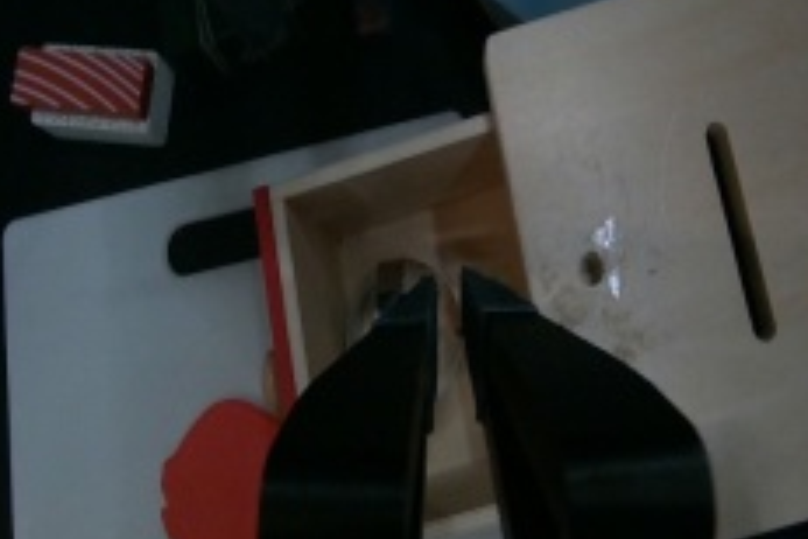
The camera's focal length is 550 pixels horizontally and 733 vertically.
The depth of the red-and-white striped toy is 29 cm.
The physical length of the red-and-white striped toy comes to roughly 8 cm.
